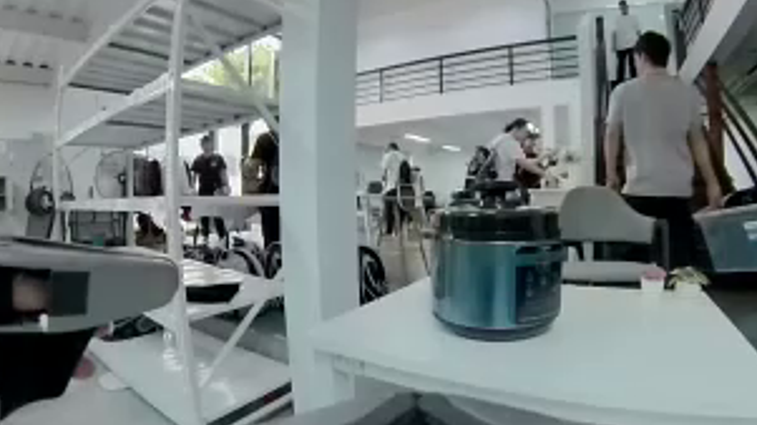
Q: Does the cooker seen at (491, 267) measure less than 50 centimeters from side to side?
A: Yep
